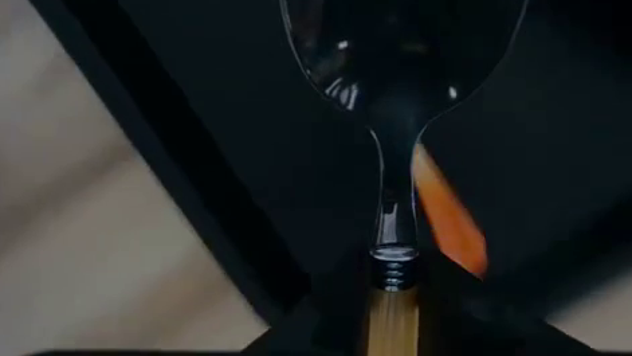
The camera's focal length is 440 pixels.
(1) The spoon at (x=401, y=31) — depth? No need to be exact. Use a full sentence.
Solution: From where the picture was taken, the spoon at (x=401, y=31) is about 4 inches away.
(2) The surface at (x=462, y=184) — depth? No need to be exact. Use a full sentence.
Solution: From where the picture was taken, the surface at (x=462, y=184) is about 7 inches away.
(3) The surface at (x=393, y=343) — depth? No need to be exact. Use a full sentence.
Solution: From where the picture was taken, the surface at (x=393, y=343) is about 3 inches away.
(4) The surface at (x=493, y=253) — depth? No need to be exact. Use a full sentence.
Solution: From where the picture was taken, the surface at (x=493, y=253) is about 7 inches away.
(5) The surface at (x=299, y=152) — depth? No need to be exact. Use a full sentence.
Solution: From where the picture was taken, the surface at (x=299, y=152) is about 7 inches away.
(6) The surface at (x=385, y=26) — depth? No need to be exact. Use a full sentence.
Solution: From where the picture was taken, the surface at (x=385, y=26) is about 4 inches away.
